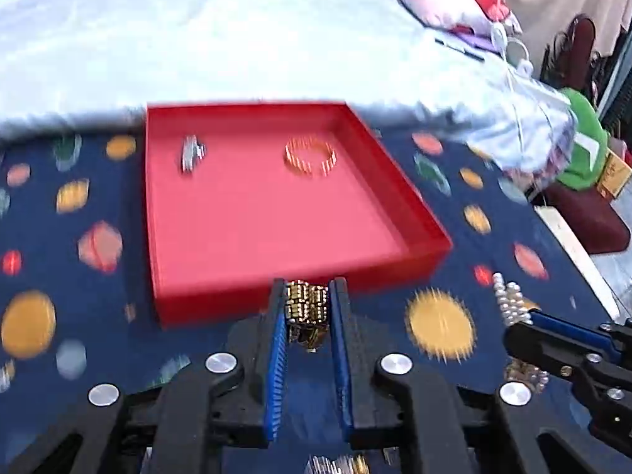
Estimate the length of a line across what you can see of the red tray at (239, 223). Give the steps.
Physical size ≈ 25.5 cm
Opposite edges: (147, 217), (414, 187)
Size in pixels = sqrt((414 - 147)^2 + (217 - 187)^2) = 269 px
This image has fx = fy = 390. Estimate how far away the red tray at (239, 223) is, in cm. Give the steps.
Depth = focal length * physical size / size in pixels = 390 * 25.5 / 269 = 37.0 cm
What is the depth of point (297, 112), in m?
0.459
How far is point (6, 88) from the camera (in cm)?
37.0
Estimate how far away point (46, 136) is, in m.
0.386
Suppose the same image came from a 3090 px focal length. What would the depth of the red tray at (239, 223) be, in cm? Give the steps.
Depth = focal length * physical size / size in pixels = 3090 * 25.5 / 269 = 292.9 cm
